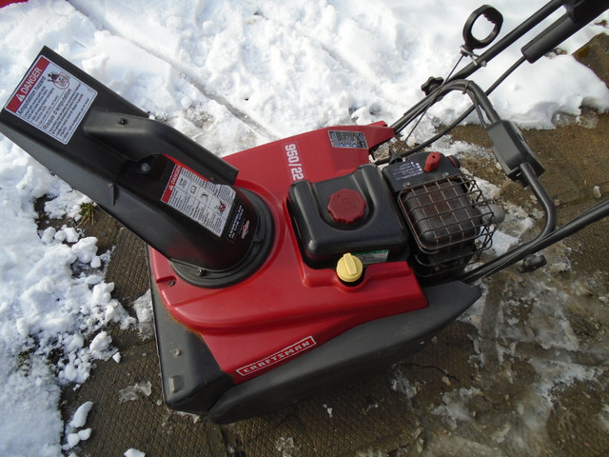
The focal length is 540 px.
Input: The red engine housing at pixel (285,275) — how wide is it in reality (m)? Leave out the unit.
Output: 0.45
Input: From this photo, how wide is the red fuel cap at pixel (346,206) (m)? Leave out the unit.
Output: 0.06
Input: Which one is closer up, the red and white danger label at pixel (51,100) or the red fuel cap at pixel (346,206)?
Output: red and white danger label
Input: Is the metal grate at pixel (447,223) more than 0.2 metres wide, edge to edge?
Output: No
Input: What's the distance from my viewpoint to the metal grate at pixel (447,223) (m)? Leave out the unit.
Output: 0.87
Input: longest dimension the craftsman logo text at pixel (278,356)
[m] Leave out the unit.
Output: 0.14
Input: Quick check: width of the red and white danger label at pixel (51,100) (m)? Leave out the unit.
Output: 0.10
